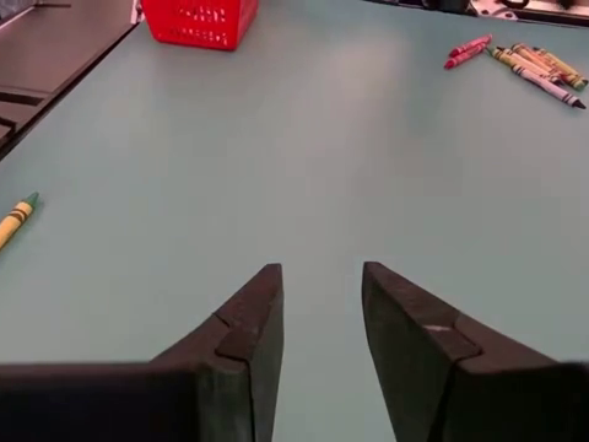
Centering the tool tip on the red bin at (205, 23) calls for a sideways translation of 8.9 centimeters to the left.
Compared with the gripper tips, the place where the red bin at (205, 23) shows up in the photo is higher.
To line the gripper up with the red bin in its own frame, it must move 9.9 centimeters up.
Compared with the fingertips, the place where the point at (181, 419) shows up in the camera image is lower.
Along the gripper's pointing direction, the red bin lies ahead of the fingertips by 34.2 centimeters.
